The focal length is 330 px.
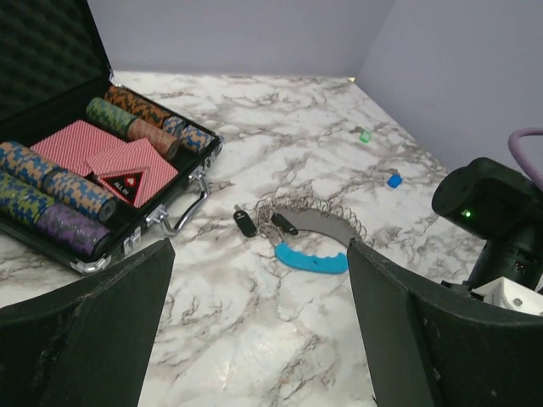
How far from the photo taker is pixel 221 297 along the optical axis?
399 mm

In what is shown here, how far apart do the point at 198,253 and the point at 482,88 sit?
0.735 m

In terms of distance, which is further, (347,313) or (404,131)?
(404,131)

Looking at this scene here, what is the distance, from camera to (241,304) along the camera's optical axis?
15.77 inches

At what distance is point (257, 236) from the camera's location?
1.567 ft

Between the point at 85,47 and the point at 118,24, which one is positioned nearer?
the point at 85,47

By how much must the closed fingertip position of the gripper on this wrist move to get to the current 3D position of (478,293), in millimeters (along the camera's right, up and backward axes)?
(197, -61, -156)

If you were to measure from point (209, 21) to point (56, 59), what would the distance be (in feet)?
1.038

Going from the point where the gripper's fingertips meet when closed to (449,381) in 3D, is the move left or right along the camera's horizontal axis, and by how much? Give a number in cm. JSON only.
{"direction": "right", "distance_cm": 4.2}

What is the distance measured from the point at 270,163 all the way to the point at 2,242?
0.394 m

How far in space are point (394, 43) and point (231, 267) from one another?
804mm

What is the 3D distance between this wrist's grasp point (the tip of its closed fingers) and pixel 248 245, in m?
0.316

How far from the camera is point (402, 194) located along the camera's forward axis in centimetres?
66.9

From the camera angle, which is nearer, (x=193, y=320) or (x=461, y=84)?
(x=193, y=320)

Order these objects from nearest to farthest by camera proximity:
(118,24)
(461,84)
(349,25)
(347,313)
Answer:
(347,313), (118,24), (461,84), (349,25)

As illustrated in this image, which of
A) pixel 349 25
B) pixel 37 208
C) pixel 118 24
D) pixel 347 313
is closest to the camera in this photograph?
pixel 37 208

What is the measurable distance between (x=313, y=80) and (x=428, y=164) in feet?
1.214

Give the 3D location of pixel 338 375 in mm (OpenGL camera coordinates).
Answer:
(75, -194, -381)

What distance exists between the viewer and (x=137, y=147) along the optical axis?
468mm

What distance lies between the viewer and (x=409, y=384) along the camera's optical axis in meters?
0.085

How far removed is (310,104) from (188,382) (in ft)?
2.151

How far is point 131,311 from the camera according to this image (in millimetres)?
107

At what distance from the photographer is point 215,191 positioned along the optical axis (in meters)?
0.511

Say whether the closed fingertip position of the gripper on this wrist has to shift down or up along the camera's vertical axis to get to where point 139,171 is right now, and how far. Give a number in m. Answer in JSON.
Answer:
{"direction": "up", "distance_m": 0.068}

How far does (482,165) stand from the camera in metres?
0.317

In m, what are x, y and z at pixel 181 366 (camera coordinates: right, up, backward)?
(-0.093, -0.162, -0.335)

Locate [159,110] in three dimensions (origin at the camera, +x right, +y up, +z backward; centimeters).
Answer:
(-18.0, 15.3, -52.2)
